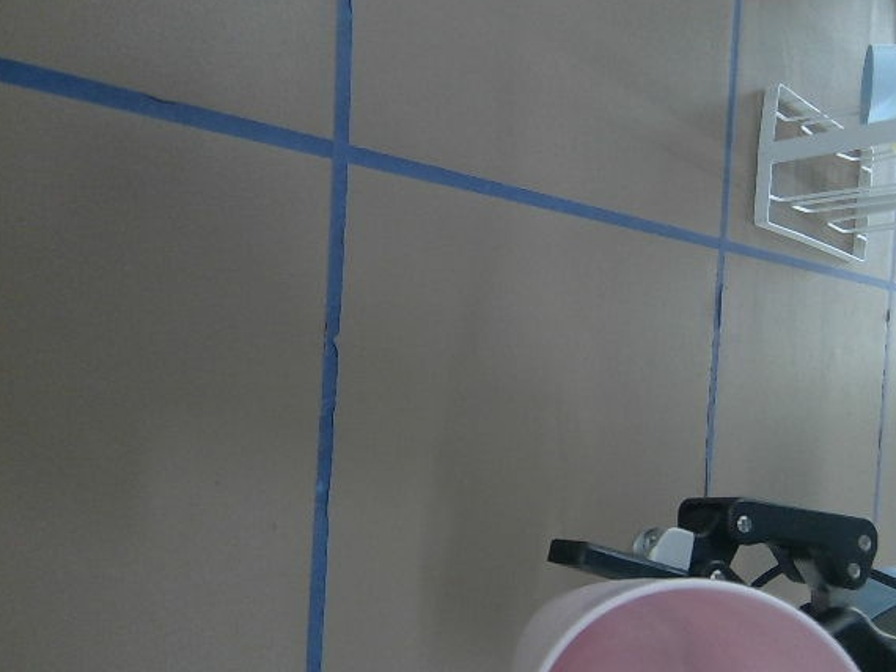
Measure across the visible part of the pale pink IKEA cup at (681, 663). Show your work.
Actual size ~ 10.3 cm
Endpoints: (514, 663), (852, 663)
Size in the image = 852 - 514 = 338 px
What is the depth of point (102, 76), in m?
0.321
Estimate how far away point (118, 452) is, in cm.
33.5
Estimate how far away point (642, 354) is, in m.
0.588
